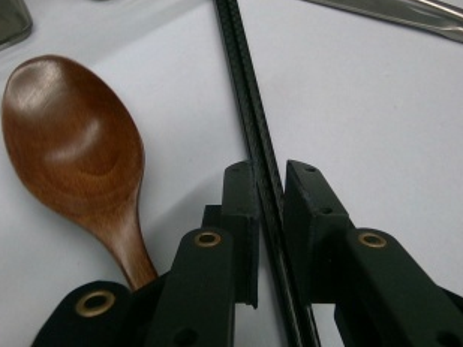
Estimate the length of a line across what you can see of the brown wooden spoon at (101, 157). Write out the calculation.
True size ≈ 4.0 cm
Endpoints: (51, 208), (134, 124)
Size in pixels = sqrt((134 - 51)^2 + (208 - 124)^2) = 118 px
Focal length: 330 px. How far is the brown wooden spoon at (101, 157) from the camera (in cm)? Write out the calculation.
Distance from the camera = focal length * true size / size in pixels = 330 * 4.0 / 118 = 11.2 cm
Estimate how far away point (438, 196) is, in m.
0.143
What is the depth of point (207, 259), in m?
0.064
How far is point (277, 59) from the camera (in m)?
0.168
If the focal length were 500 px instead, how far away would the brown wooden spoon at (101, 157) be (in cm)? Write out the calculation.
Distance from the camera = focal length * true size / size in pixels = 500 * 4.0 / 118 = 16.9 cm
